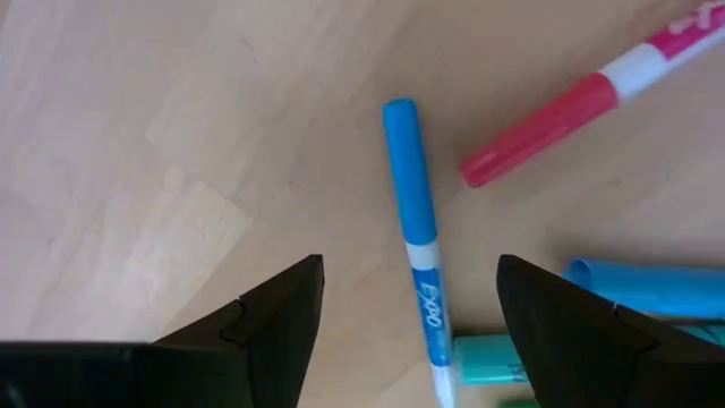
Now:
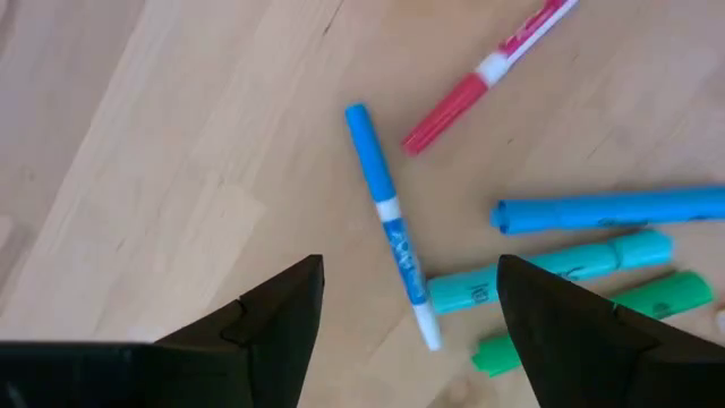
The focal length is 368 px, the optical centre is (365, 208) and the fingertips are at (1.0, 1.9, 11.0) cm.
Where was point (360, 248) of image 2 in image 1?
[375, 288]
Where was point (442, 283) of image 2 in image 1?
[476, 352]
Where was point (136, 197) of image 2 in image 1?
[69, 186]
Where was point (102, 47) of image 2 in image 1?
out of view
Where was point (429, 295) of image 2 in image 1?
[457, 361]
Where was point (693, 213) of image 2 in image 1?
out of view
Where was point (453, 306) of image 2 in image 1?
[485, 380]
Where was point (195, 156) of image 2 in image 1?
[152, 141]
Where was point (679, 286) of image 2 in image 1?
out of view
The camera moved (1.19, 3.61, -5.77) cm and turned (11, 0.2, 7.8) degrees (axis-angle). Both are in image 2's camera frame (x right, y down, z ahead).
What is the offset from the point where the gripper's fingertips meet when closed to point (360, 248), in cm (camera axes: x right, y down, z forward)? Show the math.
In image 1: (375, 288)
Lens distortion: small
Without the rotation = (375, 288) rotated by (-11, -0.2, -7.8) degrees = (391, 364)
Shift in y = 364 - 248 = 116 px
Pixels from centre = 364 - 208 = 156 px
Depth = (focal length * move down - pixels from centre * move ahead) / shift = (368 * 3.61 - 156 * (-5.77)) / 116 = (1328.48 - (-900.12)) / 116 = 2228.6 / 116 = 19.2 cm
Right of the camera = (x - centre x) * depth / focal length = (360 - 365) * 19.2 / 368 = -0.3 cm
Down from the camera = (y - centre y) * depth / focal length = (248 - 208) * 19.2 / 368 = 2.1 cm
Offset = (right, down, depth) - fingertips = (-0.3, 2.1, 19.2) - (1.0, 1.9, 11.0) = (-1.3, 0.2, 8.2) cm
Between the fingers? no
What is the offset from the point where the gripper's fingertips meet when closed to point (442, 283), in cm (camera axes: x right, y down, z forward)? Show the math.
In image 1: (476, 352)
Lens distortion: small
Without the rotation = (476, 352) rotated by (-11, -0.2, -7.8) degrees = (511, 422)
Shift in y = 422 - 283 = 139 px
Pixels from centre = 422 - 208 = 214 px
Depth = (focal length * move down - pixels from centre * move ahead) / shift = (368 * 3.61 - 214 * (-5.77)) / 139 = (1328.48 - (-1234.78)) / 139 = 2563.26 / 139 = 18.4 cm
Right of the camera = (x - centre x) * depth / focal length = (442 - 365) * 18.4 / 368 = 3.9 cm
Down from the camera = (y - centre y) * depth / focal length = (283 - 208) * 18.4 / 368 = 3.8 cm
Offset = (right, down, depth) - fingertips = (3.9, 3.8, 18.4) - (1.0, 1.9, 11.0) = (2.9, 1.9, 7.4) cm
Between the fingers? no
